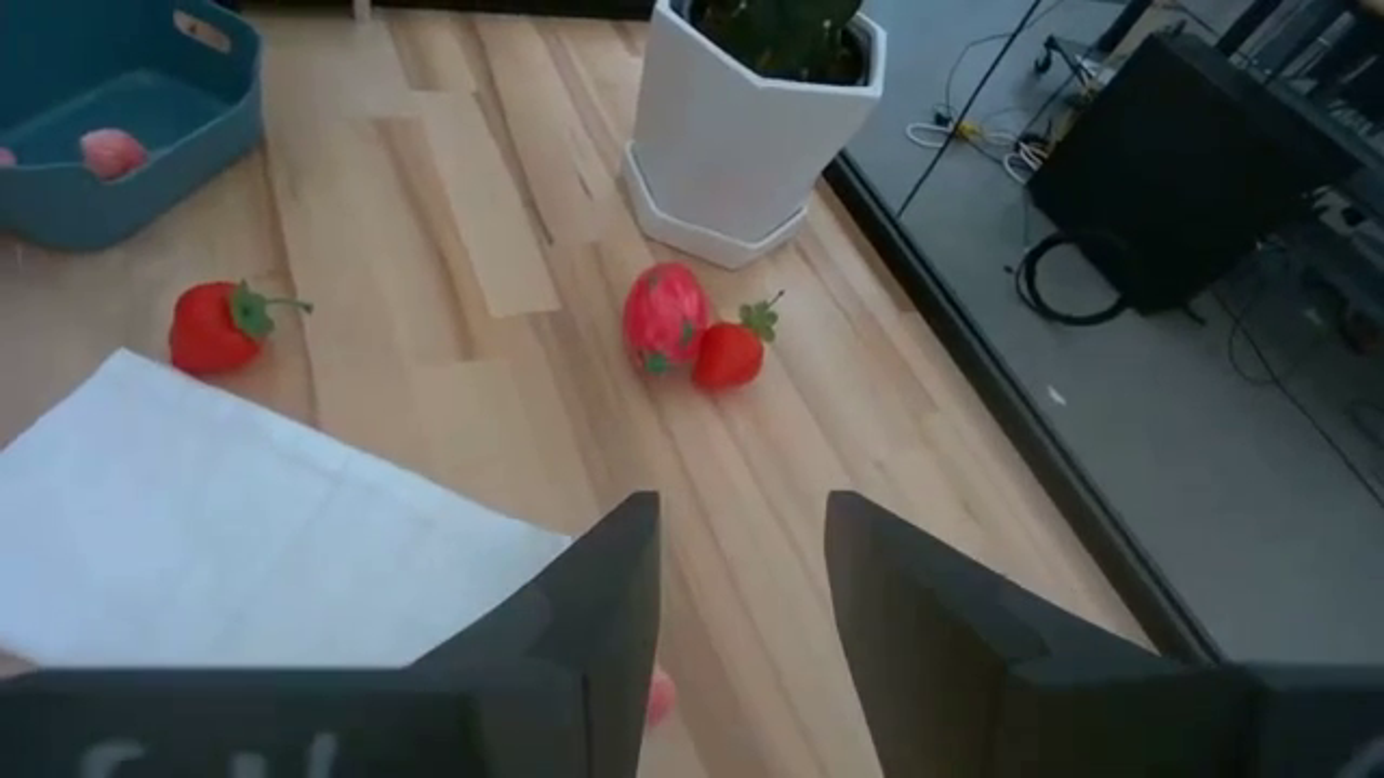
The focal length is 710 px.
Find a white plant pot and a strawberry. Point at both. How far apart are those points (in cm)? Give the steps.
White plant pot: pixel (742, 132), depth ≈ 38.1 cm
Strawberry: pixel (732, 342), depth ≈ 38.9 cm
Offset in the image plane ≈ 11.3 cm
Depth offset = 38.9 - 38.1 = 0.8 cm
Distance = √(offset in the image plane² + depth offset²) = √(11.3² + 0.8²) = 11.3 cm
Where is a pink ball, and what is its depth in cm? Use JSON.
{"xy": [113, 152], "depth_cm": 35.4}
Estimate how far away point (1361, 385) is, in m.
2.210
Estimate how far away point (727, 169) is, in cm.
40.5
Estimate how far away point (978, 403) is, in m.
0.467
